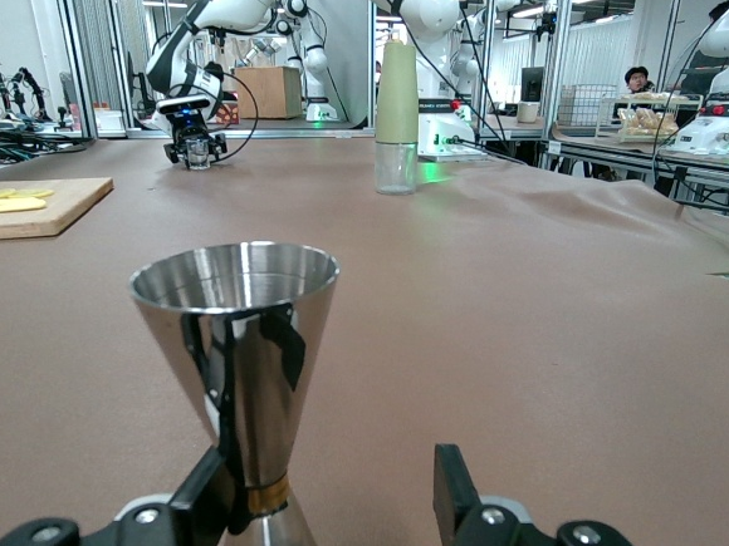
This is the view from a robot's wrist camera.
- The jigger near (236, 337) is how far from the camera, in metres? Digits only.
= 0.100
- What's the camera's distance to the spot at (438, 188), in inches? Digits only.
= 34.5
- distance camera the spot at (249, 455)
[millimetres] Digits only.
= 123
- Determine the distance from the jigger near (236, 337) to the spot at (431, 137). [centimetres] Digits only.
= 122.3
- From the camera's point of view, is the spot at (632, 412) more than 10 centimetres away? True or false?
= true
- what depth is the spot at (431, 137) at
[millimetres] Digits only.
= 1252
